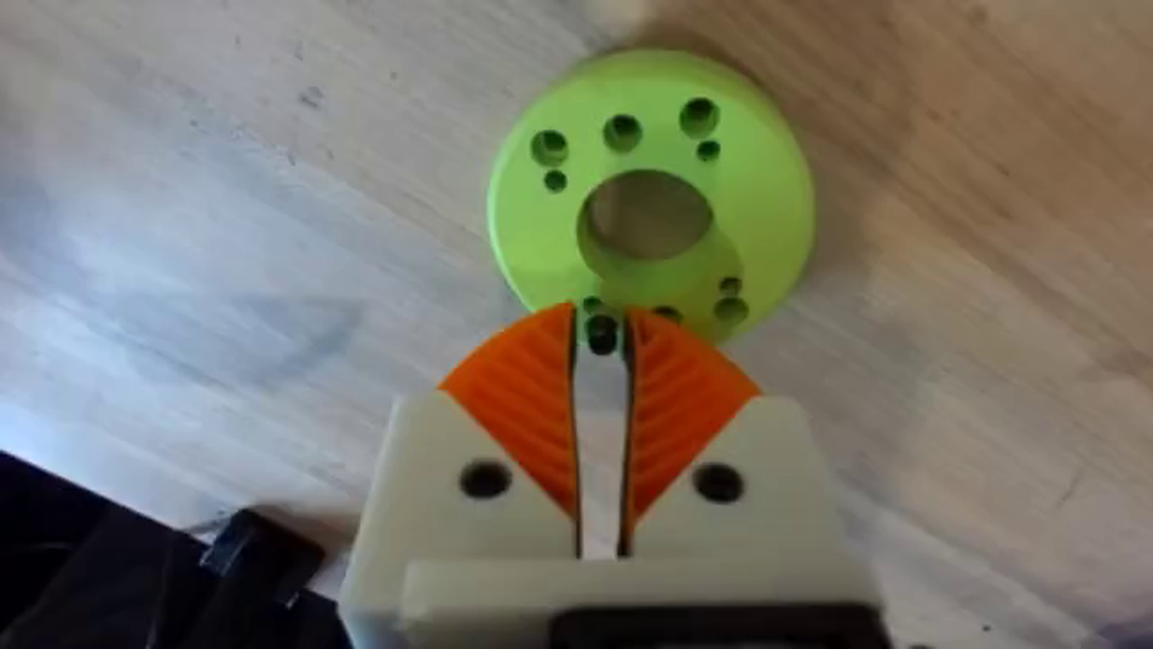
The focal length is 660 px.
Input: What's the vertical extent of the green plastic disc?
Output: 38 mm
